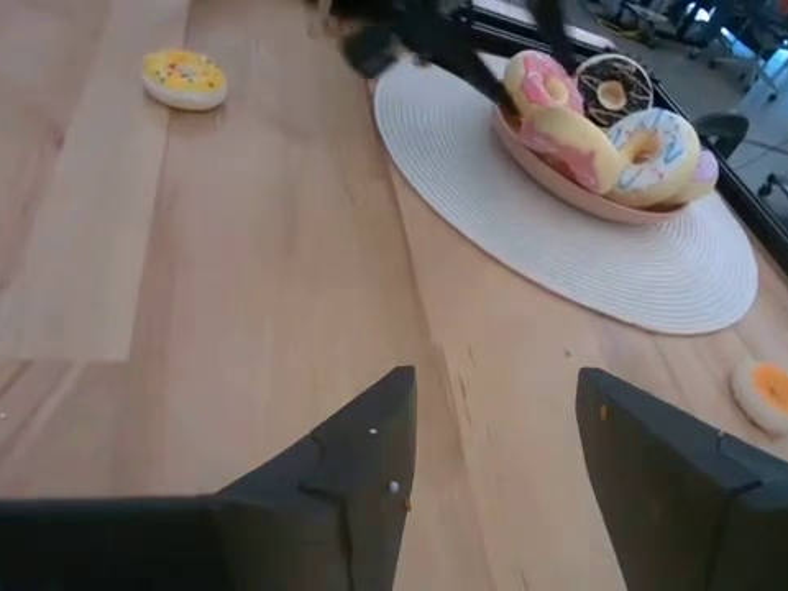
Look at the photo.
**Question:** To grasp the blue-frosted white donut at x=652, y=138, what opening width is needed? [cm] Leave out the unit.
**Answer:** 5.5

